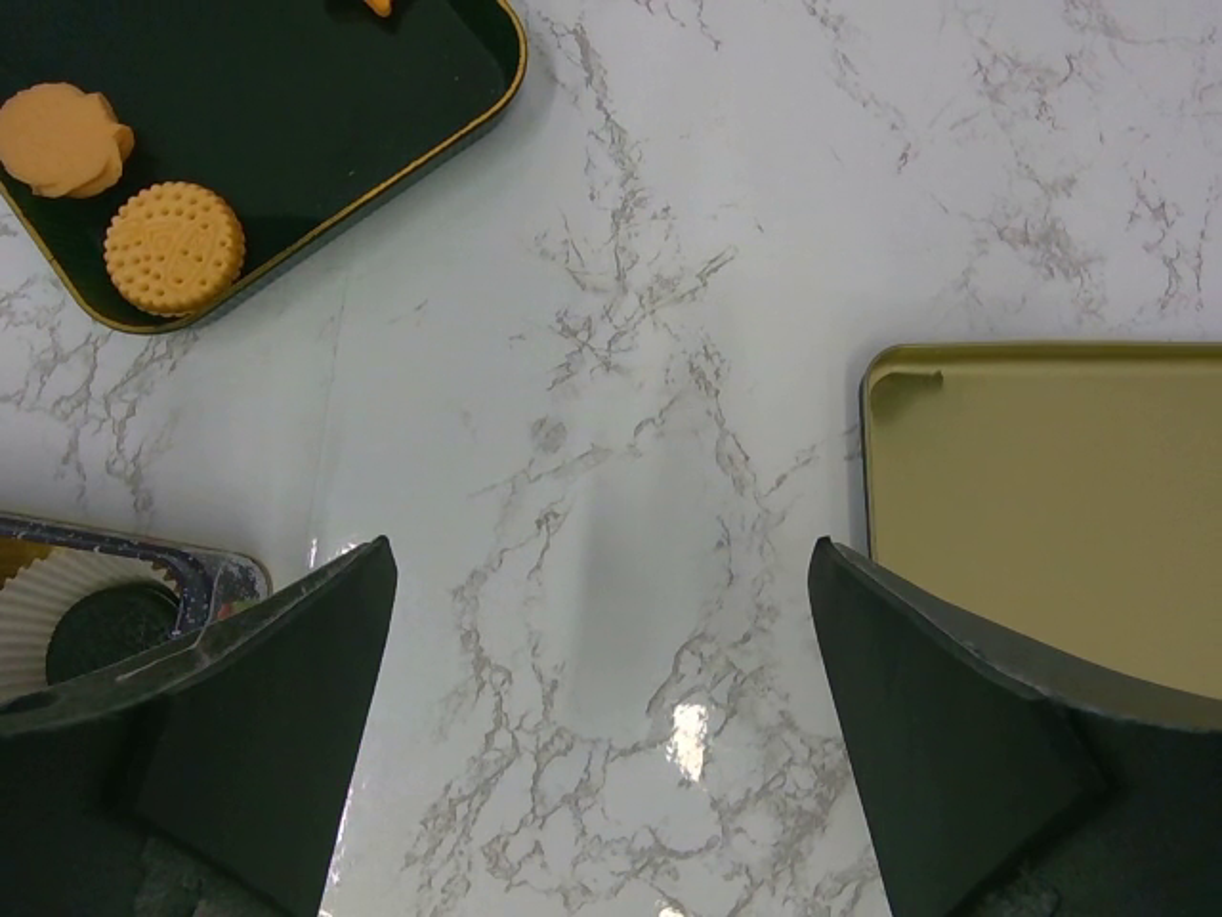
Input: What would you say the width of the orange cookie at pixel x=176, y=243 is? Round it. Answer in a sentence.
Output: The width across the orange cookie at pixel x=176, y=243 works out to 5 cm.
Input: From the gold tray at pixel x=1045, y=476, how far is the orange cookie at pixel x=176, y=243? Round it. Answer in a sentence.
Output: Between the gold tray at pixel x=1045, y=476 and the orange cookie at pixel x=176, y=243, the distance is 32 cm.
